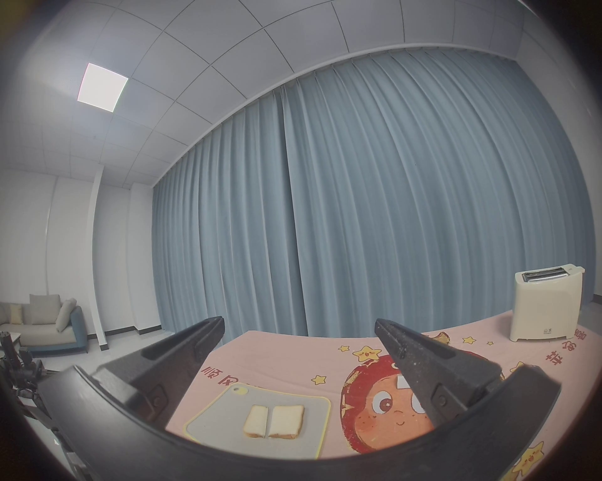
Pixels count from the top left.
Of point (300, 261) and point (363, 363), the camera is farther from point (300, 261).
A straight line from point (152, 240) to point (315, 142) would be 301 centimeters long.
Point (309, 167) lies at a distance from point (176, 155) of about 223 centimeters.
The range from the camera to point (315, 142) is 106 centimeters.
The range from the camera to point (152, 240) is 223 centimeters.
